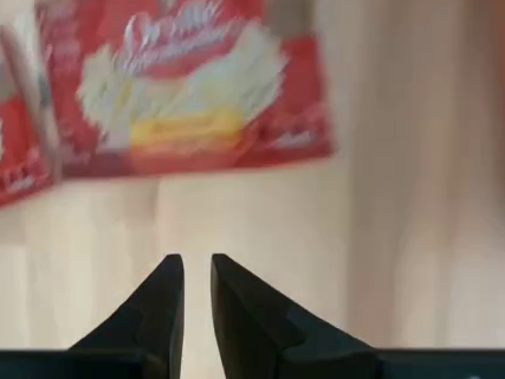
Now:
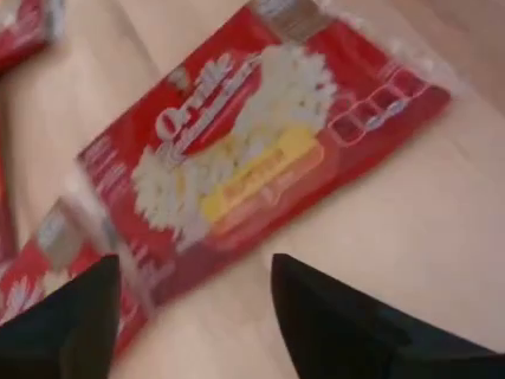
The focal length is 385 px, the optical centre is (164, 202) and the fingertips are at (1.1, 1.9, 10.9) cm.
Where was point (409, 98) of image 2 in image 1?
[312, 139]
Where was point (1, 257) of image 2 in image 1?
out of view
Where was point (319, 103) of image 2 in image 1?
[259, 101]
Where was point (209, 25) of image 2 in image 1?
out of view
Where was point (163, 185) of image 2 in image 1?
[109, 86]
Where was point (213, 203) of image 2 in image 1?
[142, 128]
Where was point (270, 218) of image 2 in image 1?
[177, 164]
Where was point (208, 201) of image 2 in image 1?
[139, 124]
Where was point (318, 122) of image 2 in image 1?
[249, 117]
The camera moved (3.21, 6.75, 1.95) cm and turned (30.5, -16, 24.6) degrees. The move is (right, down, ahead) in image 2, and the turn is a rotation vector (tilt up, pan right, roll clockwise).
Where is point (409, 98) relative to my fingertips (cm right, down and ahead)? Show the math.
In image 1: (312, 139)
Lens distortion: small
Corrected for the turn = (312, 139) rotated by (-30.5, 16, -24.6) degrees = (454, 257)
Shift in y = 257 - 98 = 159 px
Pixels from centre = 257 - 202 = 55 px
Depth = (focal length * move down - pixels from centre * move ahead) / shift = (385 * 6.75 - 55 * 1.95) / 159 = (2598.75 - 107.25) / 159 = 2491.5 / 159 = 15.7 cm
Right of the camera = (x - centre x) * depth / focal length = (409 - 164) * 15.7 / 385 = 10.0 cm
Down from the camera = (y - centre y) * depth / focal length = (98 - 202) * 15.7 / 385 = -4.2 cm
Offset = (right, down, depth) - fingertips = (10.0, -4.2, 15.7) - (1.1, 1.9, 10.9) = (8.9, -6.1, 4.8) cm
Between the fingers? no
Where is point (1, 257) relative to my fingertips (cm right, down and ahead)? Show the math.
In image 1: out of view, so can't triangulate
Estimated depth ≈ 27.2 cm
Right of the camera = (x - centre x) * depth / focal length = (1 - 164) * 27.2 / 385 = -11.5 cm
Down from the camera = (y - centre y) * depth / focal length = (257 - 202) * 27.2 / 385 = 3.9 cm
Offset = (right, down, depth) - fingertips = (-11.5, 3.9, 27.2) - (1.1, 1.9, 10.9) = (-12.6, 2.0, 16.3) cm
Between the fingers? no
